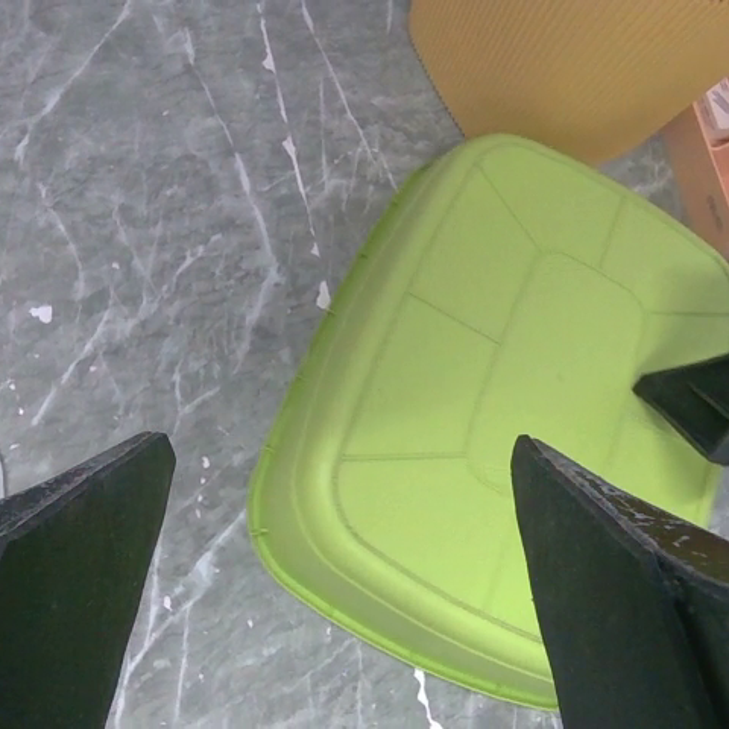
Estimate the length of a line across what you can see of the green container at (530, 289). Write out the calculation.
Physical size ≈ 33.7 cm
Edges: (397, 655), (629, 192)
Size in the image = √((629 − 397)² + (655 − 192)²) = 518 px
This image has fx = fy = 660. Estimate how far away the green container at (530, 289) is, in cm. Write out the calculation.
Distance from the camera = focal length × physical size / size in the image = 660 × 33.7 / 518 = 42.9 cm
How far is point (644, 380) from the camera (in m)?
0.399
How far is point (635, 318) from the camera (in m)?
0.423
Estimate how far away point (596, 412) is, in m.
0.396
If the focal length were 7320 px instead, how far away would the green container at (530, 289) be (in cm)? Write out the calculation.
Distance from the camera = focal length × physical size / size in the image = 7320 × 33.7 / 518 = 476.2 cm
